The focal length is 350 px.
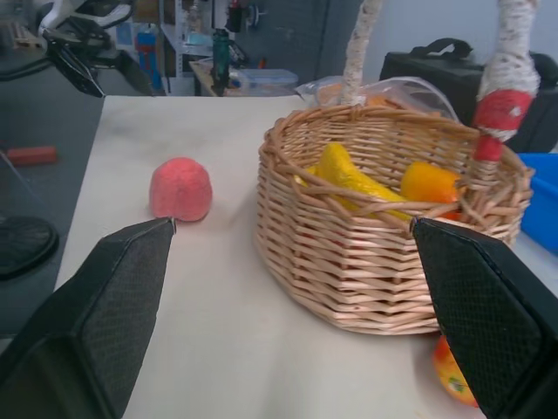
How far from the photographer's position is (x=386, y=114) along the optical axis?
342 mm

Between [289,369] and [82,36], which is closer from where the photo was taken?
[289,369]

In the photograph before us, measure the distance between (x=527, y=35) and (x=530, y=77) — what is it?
0.78 inches

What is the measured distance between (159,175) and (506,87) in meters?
0.259

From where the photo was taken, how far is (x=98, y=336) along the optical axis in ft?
0.194

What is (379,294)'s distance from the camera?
0.702 feet

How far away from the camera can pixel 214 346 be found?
0.725 feet

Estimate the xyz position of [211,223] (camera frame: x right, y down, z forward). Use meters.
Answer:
(-0.062, 0.015, 0.339)

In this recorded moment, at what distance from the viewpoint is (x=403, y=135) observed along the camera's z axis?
349mm

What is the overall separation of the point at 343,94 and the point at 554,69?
505 mm

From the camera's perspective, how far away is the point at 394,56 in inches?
29.66

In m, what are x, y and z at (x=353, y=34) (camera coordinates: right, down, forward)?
(0.072, -0.157, 0.308)

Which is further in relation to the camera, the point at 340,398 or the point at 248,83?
the point at 248,83

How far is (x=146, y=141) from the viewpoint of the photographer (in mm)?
487

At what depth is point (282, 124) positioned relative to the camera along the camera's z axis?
28.9 centimetres

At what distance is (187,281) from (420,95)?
393 millimetres

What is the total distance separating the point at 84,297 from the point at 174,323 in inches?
7.44

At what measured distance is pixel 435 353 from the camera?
8.24 inches

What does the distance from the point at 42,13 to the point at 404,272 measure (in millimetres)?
428

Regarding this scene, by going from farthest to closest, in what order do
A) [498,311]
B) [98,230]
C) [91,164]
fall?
[91,164]
[98,230]
[498,311]

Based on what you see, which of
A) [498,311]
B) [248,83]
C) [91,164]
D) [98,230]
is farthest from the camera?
[248,83]

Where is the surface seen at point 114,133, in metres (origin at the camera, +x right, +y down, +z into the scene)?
(-0.233, -0.107, 0.497)

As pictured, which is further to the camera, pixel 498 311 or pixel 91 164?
pixel 91 164
